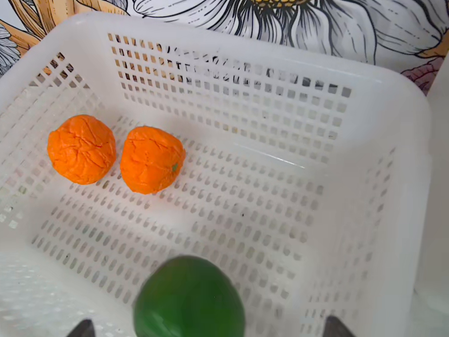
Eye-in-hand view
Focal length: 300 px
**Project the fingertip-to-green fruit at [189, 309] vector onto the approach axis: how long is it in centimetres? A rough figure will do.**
About 6 cm

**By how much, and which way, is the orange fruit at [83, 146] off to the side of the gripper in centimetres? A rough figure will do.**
13 cm to the left

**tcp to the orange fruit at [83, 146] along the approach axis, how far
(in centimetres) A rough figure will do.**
About 21 cm

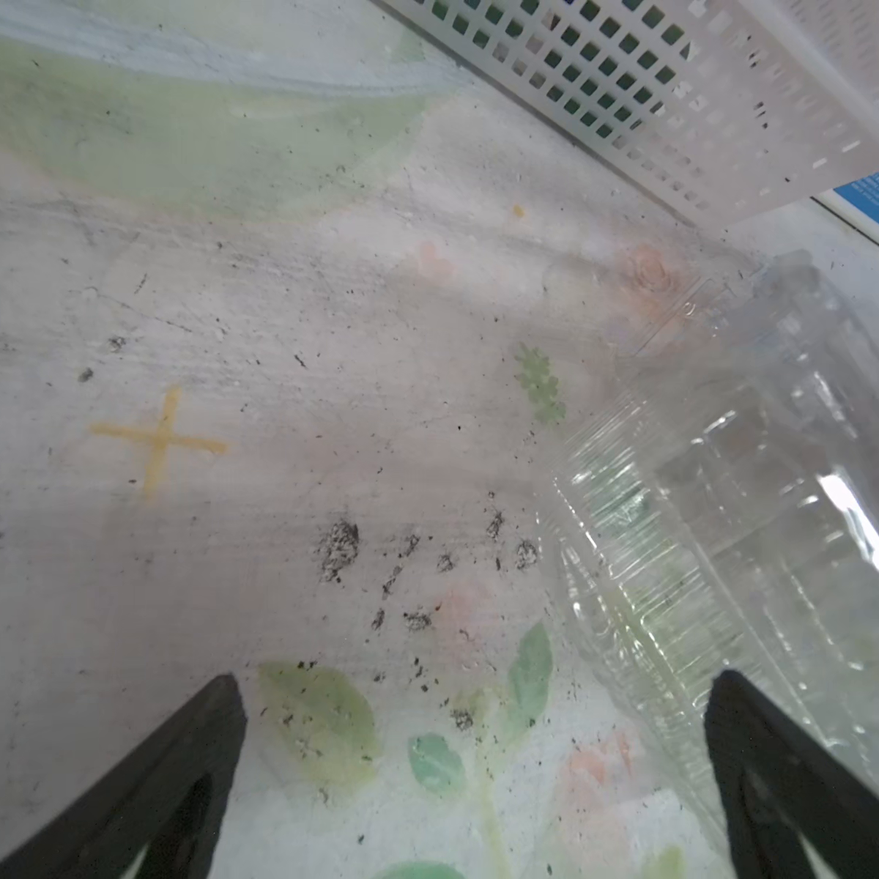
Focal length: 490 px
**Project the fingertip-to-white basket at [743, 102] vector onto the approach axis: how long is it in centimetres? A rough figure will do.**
About 19 cm

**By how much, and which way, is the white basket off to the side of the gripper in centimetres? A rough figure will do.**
11 cm to the right

